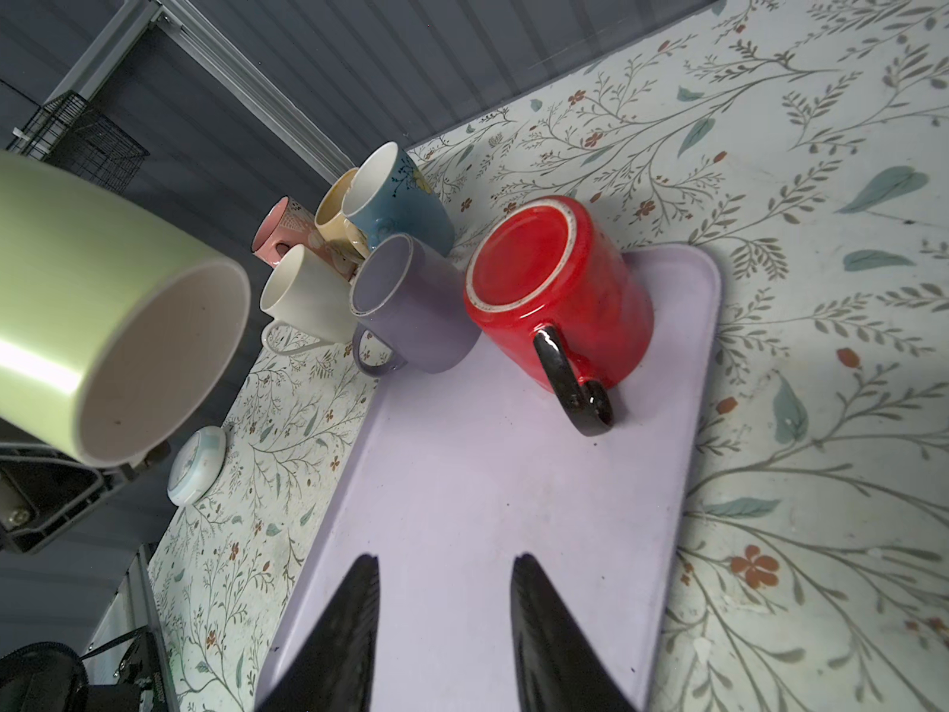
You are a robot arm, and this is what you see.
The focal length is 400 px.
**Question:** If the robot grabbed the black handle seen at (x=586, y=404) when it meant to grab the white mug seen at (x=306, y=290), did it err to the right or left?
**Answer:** Right.

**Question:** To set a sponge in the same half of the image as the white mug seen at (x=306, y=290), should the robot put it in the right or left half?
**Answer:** Left.

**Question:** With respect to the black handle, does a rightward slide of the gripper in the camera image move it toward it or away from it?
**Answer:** Toward it.

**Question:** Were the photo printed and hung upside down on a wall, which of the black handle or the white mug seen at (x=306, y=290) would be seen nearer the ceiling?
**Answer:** The black handle.

